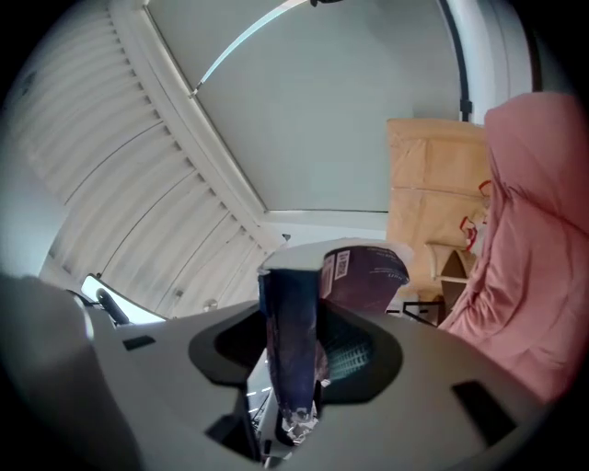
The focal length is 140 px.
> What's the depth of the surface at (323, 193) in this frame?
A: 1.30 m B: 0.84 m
A
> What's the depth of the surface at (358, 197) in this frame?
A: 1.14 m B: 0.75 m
A
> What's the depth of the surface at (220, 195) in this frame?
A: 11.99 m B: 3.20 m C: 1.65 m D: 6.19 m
C
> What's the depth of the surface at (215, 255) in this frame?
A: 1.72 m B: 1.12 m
A
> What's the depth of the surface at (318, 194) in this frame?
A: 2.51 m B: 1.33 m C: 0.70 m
B
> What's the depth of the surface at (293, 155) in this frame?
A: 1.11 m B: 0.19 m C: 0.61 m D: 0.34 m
A
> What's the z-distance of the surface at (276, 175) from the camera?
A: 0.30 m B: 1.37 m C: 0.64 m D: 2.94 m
B
